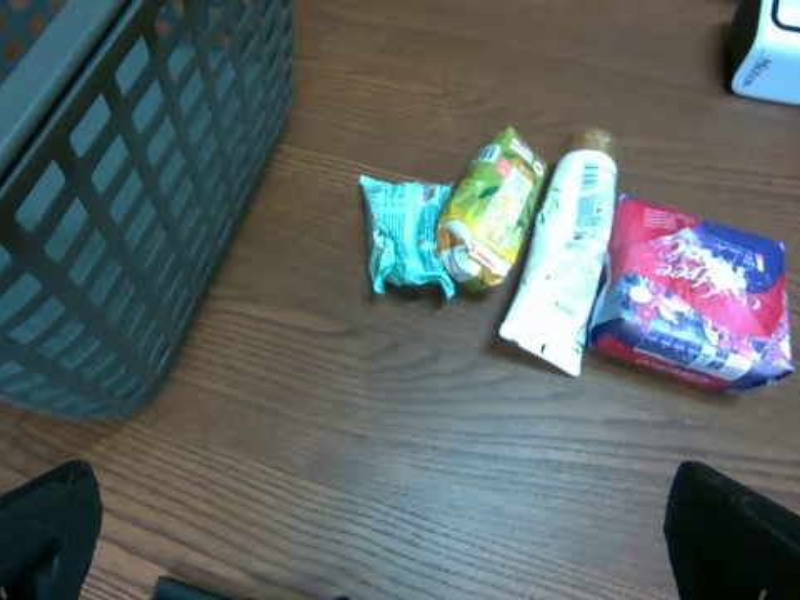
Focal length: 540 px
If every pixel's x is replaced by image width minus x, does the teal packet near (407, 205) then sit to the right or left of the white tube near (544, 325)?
right
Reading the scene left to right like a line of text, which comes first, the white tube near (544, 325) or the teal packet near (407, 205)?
the teal packet
